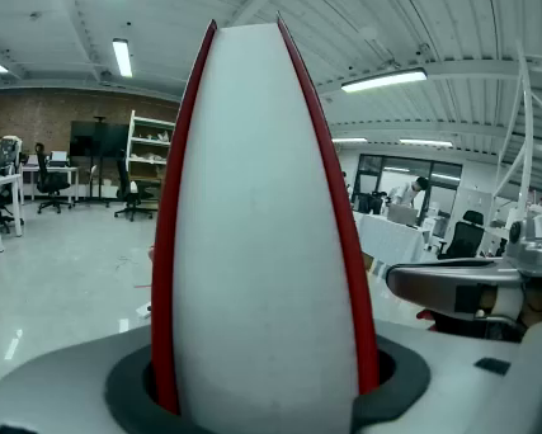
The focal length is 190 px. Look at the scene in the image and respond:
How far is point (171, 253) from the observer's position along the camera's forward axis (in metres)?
0.063

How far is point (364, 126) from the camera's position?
444.5cm

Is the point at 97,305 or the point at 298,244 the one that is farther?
the point at 97,305

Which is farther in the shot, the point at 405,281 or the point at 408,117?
the point at 408,117

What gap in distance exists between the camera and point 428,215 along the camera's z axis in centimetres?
457.6

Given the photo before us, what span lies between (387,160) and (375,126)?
6.291 feet

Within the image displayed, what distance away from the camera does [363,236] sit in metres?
2.558

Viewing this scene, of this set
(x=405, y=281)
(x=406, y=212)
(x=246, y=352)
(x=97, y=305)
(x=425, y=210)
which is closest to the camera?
(x=246, y=352)

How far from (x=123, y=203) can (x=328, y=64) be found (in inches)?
182.37

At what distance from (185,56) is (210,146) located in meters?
3.878

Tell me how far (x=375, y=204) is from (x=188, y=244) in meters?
5.992

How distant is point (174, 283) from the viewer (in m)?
0.060

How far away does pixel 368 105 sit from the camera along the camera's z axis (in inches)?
136.79

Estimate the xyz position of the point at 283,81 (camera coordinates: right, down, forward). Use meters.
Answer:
(0.007, -0.069, 0.087)

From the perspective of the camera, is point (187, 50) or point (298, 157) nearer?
point (298, 157)

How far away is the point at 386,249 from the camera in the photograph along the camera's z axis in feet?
7.443

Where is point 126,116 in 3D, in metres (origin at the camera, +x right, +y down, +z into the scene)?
(-3.223, -2.287, 3.394)

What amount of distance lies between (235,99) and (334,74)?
361.7 cm

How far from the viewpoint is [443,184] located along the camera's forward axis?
4353 mm

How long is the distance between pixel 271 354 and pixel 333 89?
12.476 feet

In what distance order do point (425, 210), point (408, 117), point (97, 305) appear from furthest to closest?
point (425, 210) → point (408, 117) → point (97, 305)

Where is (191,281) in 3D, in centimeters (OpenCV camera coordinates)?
(-2.7, 2.1, 5.9)

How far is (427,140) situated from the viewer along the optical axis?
3.464m
